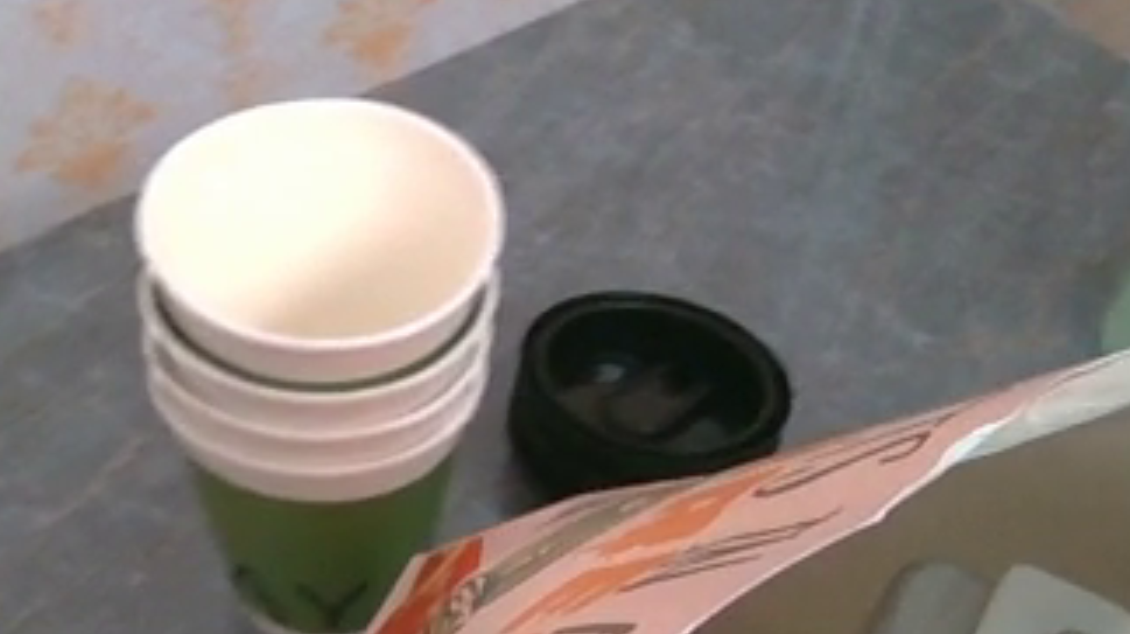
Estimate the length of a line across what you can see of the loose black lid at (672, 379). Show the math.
Physical size: about 9.3 cm
Edge pixels: (507, 407), (780, 362)
Size in the image = sqrt((780 - 507)^2 + (407 - 362)^2) = 277 px
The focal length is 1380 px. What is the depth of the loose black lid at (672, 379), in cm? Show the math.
Distance from the camera = focal length * physical size / size in the image = 1380 * 9.3 / 277 = 46.3 cm
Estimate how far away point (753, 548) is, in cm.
9.8
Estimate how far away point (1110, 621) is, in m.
0.16
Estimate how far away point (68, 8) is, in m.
0.50
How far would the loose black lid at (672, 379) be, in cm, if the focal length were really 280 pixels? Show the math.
Distance from the camera = focal length * physical size / size in the image = 280 * 9.3 / 277 = 9.4 cm
